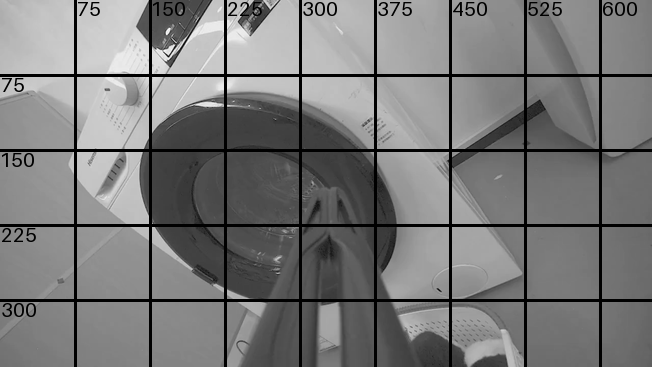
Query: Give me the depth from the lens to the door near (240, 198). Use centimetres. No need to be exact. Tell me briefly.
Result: Roughly 54 cm.
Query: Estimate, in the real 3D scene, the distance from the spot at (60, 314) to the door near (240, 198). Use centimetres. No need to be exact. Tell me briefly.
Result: About 84 cm.
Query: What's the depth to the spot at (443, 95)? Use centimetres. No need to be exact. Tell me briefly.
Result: Close to 82 cm.
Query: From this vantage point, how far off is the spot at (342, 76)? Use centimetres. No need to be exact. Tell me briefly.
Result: Estimated at 35 cm.
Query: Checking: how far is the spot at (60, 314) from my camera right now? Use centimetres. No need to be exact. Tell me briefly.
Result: 78 cm or so.
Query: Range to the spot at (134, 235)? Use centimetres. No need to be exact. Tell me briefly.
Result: Maybe 106 cm.
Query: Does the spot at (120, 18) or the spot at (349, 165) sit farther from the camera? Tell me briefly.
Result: The spot at (120, 18), it's more distant.
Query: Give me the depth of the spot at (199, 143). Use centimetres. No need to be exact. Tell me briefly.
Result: Roughly 41 cm.
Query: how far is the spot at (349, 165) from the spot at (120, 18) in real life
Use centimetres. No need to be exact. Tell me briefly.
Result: Close to 103 cm.
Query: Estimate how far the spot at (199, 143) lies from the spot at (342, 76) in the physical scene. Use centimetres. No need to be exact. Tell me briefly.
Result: About 26 cm apart.
